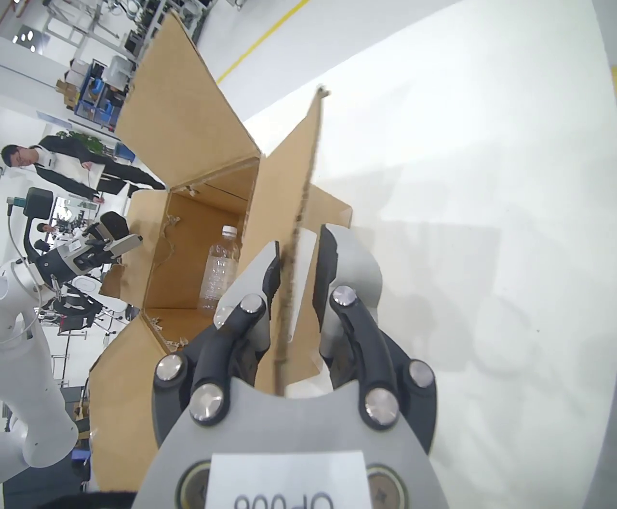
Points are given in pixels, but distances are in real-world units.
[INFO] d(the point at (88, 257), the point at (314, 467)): 44.9 centimeters
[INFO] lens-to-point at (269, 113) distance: 51.8 centimeters
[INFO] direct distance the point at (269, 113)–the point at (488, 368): 57.4 centimeters
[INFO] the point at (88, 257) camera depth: 34.6 centimeters
